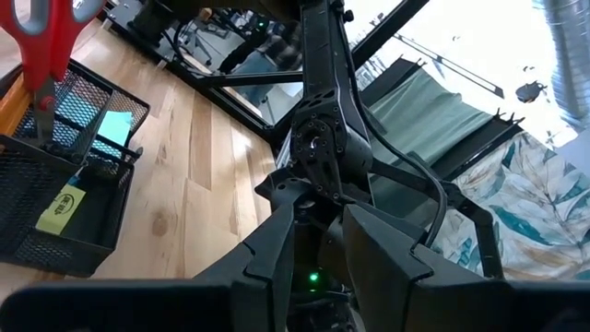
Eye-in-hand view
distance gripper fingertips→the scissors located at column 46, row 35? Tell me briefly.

approx 20.5 cm

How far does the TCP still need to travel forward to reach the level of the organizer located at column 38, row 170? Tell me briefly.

5.7 cm along the approach axis.

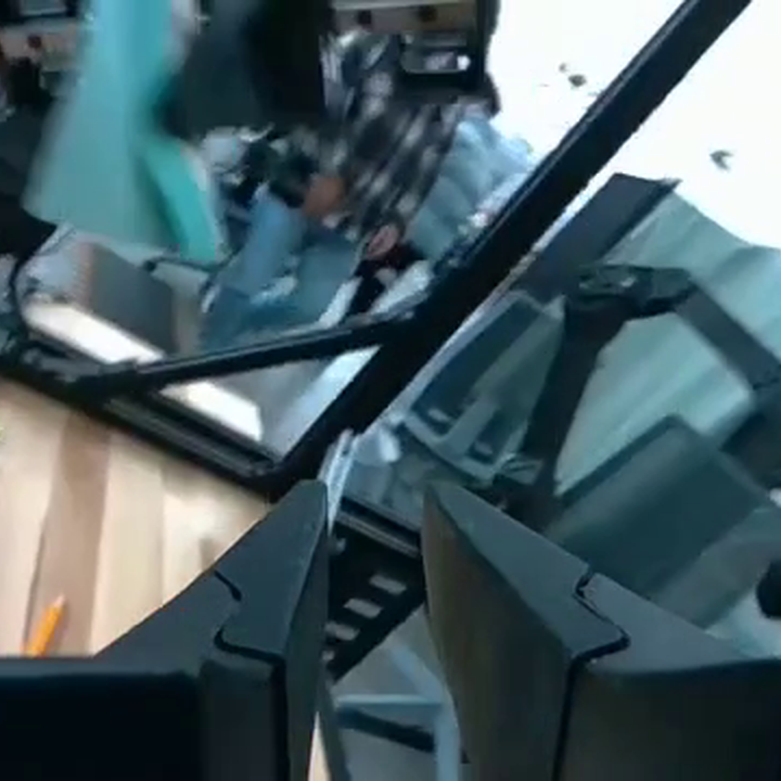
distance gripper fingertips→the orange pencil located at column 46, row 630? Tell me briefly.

approx 37.9 cm

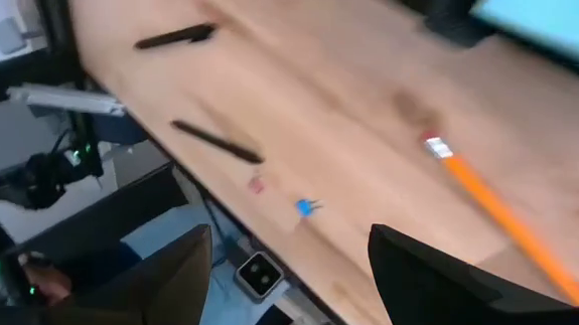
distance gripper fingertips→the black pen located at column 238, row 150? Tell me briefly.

approx 23.9 cm

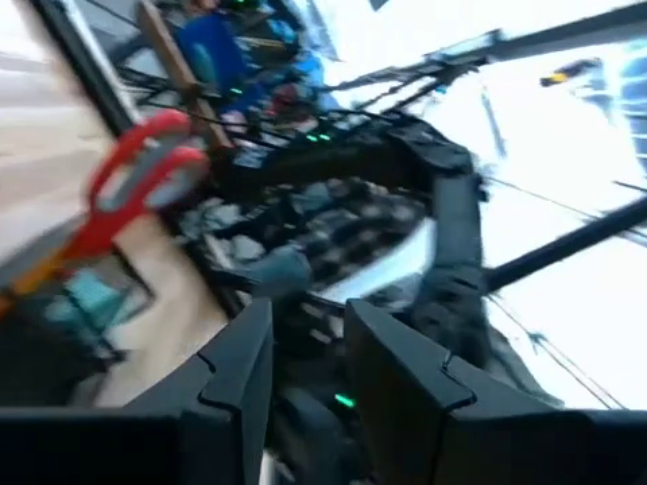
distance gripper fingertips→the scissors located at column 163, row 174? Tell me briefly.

approx 17.0 cm

